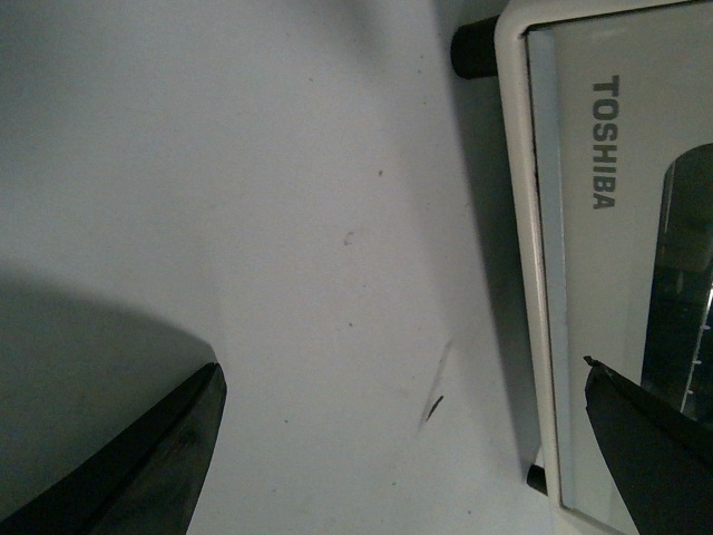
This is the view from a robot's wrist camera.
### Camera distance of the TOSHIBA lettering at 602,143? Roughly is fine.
approx. 12 centimetres

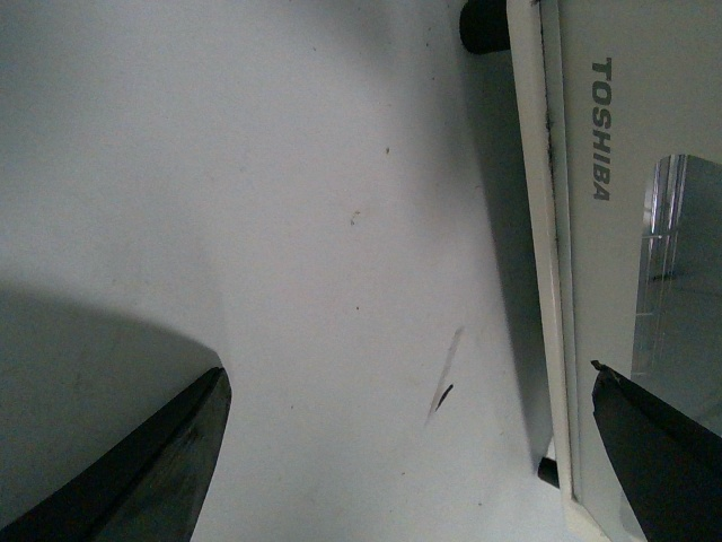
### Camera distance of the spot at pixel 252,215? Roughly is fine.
approx. 10 centimetres

